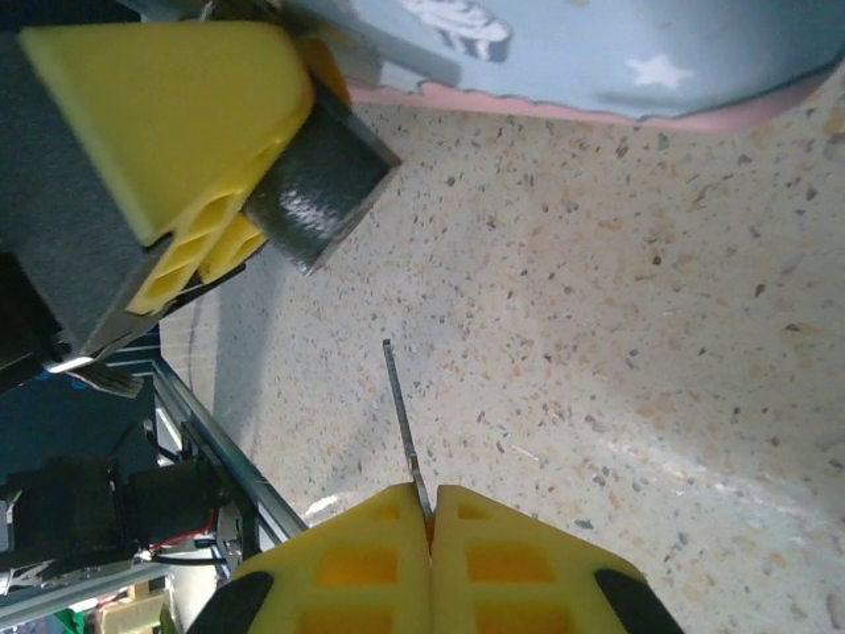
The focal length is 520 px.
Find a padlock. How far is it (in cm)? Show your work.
Pixel: (324, 178)
Edges: (263, 232), (363, 121)
Span in the image = sqrt((363 - 263)^2 + (232 - 121)^2) = 149 px
True span ≈ 3.0 cm
Distance from the camera = focal length * true span / span in the image = 520 * 3.0 / 149 = 10.5 cm
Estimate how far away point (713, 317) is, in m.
0.106
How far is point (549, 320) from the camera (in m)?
0.142
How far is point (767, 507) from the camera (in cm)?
10.1
